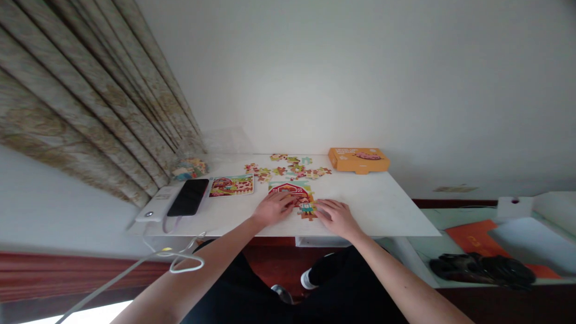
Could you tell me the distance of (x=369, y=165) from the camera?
0.632m

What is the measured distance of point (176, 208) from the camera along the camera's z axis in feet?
1.736

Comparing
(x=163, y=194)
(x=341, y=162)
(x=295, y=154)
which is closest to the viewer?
(x=163, y=194)

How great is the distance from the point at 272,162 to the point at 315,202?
304 mm

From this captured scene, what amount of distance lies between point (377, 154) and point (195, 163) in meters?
0.790

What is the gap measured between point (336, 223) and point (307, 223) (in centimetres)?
8.6

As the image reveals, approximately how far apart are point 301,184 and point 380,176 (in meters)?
0.345

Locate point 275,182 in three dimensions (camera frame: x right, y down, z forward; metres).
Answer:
(-0.051, 0.106, 0.571)

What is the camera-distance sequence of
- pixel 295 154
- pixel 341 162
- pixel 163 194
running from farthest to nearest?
pixel 295 154 → pixel 341 162 → pixel 163 194

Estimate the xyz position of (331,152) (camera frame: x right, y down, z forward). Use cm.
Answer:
(20.3, -6.0, 68.0)

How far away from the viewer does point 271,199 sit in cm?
43.8

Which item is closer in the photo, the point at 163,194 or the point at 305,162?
the point at 163,194

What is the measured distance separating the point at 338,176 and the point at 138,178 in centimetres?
67.4

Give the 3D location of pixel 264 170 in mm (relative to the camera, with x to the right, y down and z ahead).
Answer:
(-101, 47, 631)

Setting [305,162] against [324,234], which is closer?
[324,234]

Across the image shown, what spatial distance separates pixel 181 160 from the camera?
557 millimetres

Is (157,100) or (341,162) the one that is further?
(341,162)

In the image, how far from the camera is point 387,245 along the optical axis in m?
0.656

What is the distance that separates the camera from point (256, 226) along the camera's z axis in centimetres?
37.8

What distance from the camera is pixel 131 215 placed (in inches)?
16.72

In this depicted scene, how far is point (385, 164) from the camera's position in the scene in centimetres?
64.7

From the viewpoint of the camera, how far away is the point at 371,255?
1.132 ft

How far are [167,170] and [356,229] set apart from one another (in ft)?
2.200
